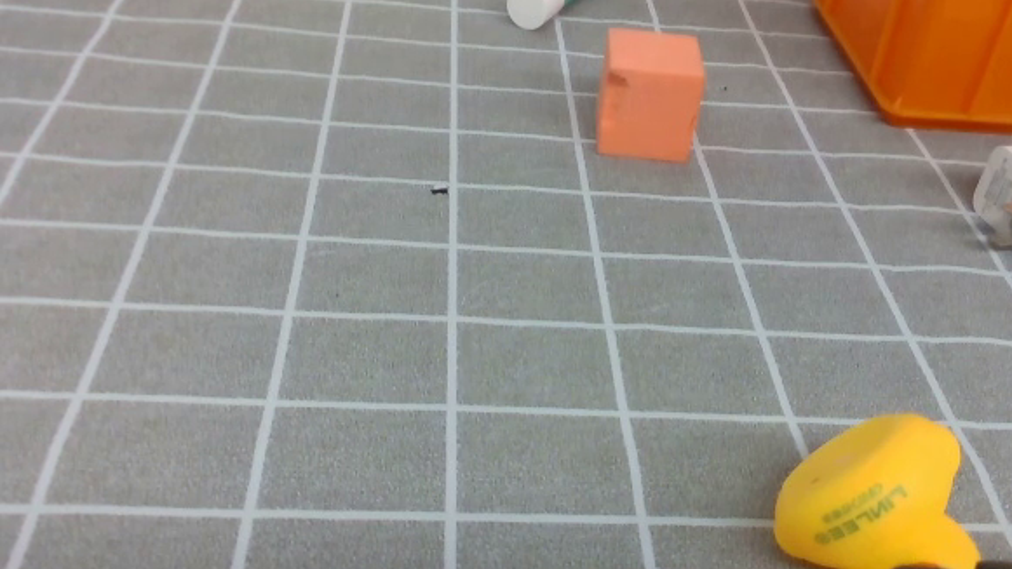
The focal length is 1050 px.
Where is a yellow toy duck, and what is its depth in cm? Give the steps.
Location: (868, 495)
Opposite edges: (786, 554), (951, 488)
Size in the image = √((951 − 786)² + (554 − 488)²) = 178 px
True size ≈ 4.1 cm
Depth = focal length × true size / size in the image = 1050 × 4.1 / 178 = 24.2 cm
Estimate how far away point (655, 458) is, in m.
0.29
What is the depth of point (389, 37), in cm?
48.1
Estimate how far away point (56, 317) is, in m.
0.31
